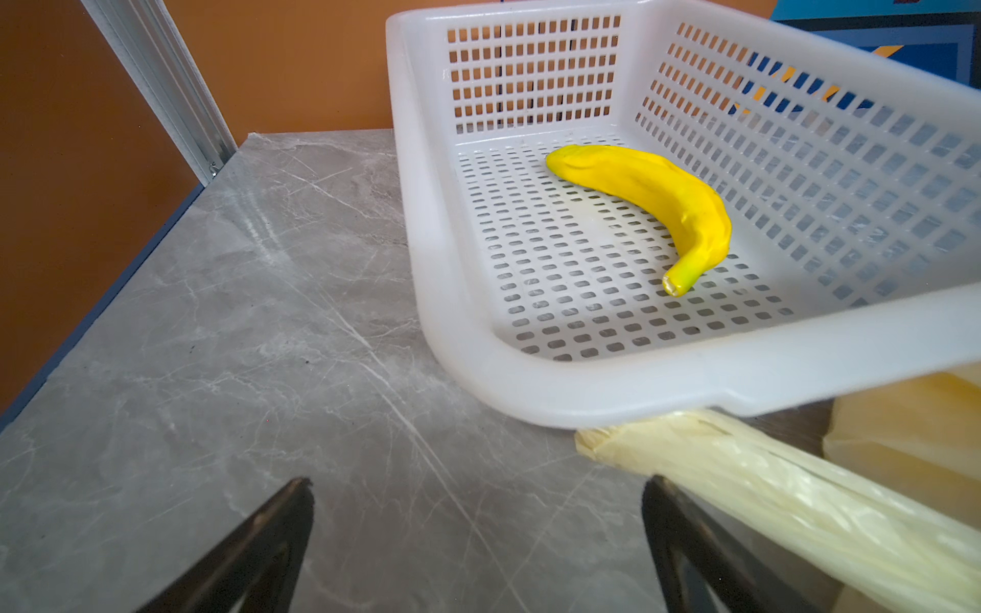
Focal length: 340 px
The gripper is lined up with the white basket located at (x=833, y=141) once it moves 20.5 cm right and 7.5 cm up.
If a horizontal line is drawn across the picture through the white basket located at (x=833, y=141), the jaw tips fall below it.
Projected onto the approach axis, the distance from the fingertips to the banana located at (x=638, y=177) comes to 20.7 cm.
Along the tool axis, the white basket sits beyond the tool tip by 15.4 cm.
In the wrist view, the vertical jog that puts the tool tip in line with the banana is 4.9 cm up.
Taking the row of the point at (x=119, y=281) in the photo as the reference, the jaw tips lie below it.
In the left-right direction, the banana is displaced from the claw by 11.9 cm right.
